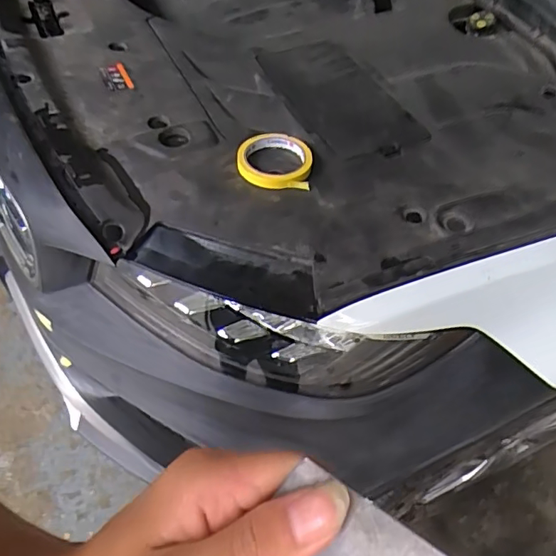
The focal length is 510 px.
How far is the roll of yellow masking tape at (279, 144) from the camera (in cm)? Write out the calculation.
Opposite edges: (235, 161), (313, 161)
Real size ≈ 10.3 cm
Size in the image = 313 - 235 = 78 px
Depth = focal length · real size / size in the image = 510 · 10.3 / 78 = 67.3 cm
